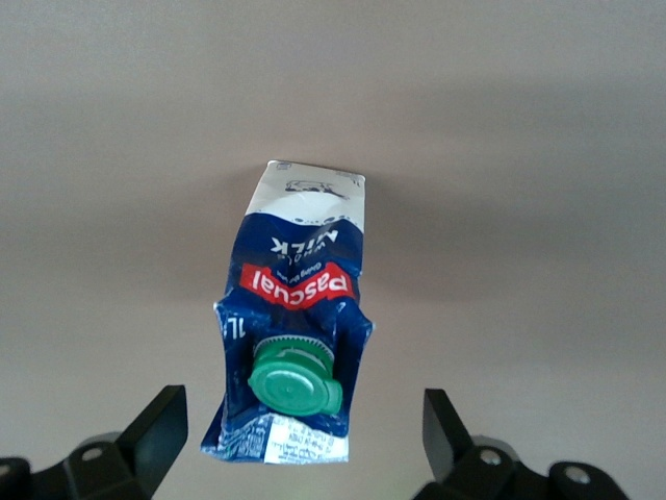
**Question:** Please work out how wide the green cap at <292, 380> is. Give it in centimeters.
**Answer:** 2.9 cm

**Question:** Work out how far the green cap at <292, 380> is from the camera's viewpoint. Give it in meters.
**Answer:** 0.143 m

